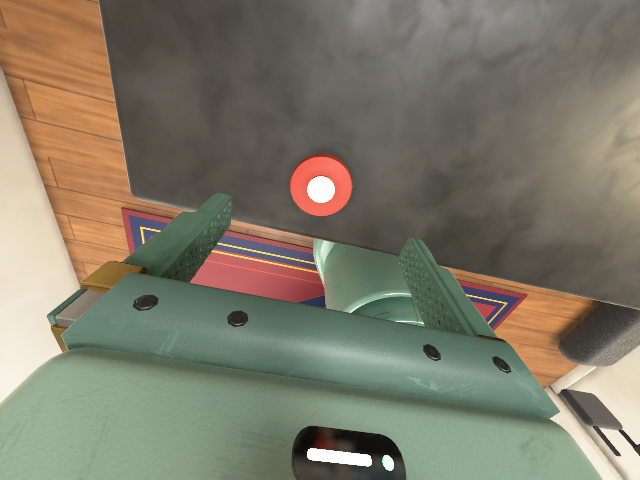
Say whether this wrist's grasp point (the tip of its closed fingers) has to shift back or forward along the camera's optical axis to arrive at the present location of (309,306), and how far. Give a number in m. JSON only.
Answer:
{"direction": "back", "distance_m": 0.087}

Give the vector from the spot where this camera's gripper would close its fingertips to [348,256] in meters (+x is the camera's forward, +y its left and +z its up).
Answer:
(0.558, -0.084, -0.055)

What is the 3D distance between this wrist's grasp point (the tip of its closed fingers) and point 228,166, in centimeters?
11.5

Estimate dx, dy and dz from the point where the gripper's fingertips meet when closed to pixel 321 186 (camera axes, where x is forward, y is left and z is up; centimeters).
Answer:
(5.5, -0.1, 4.0)

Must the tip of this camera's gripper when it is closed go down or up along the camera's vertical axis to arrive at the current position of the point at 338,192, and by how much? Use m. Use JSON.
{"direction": "up", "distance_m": 0.036}

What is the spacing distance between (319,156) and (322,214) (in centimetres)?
5.3

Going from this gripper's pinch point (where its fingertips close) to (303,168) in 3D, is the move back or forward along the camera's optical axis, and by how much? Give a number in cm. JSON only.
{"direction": "forward", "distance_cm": 5.1}

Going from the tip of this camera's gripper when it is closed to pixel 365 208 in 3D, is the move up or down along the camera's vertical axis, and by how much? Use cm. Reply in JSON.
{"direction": "up", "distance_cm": 2.4}

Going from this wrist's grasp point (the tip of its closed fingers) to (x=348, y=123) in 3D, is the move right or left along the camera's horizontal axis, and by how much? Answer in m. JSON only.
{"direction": "right", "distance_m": 0.022}

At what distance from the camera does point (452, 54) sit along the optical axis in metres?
0.169

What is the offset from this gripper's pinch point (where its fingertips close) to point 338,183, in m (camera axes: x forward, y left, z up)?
(0.057, -0.016, 0.043)

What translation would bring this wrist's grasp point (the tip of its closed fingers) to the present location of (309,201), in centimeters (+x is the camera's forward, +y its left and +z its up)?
(6.6, 1.0, 2.9)

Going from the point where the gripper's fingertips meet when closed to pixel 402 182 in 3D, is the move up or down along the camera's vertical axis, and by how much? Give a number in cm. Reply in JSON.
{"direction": "up", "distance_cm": 4.6}

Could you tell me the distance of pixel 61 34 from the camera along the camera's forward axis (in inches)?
29.16

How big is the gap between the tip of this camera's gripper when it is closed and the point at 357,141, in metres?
0.094

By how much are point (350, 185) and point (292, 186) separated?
0.051 m

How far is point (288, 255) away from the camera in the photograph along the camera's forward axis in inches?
44.92

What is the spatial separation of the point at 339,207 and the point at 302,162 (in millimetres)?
52

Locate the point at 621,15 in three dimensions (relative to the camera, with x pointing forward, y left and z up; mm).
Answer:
(157, -197, 147)

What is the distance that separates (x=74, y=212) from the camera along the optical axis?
1.055 metres
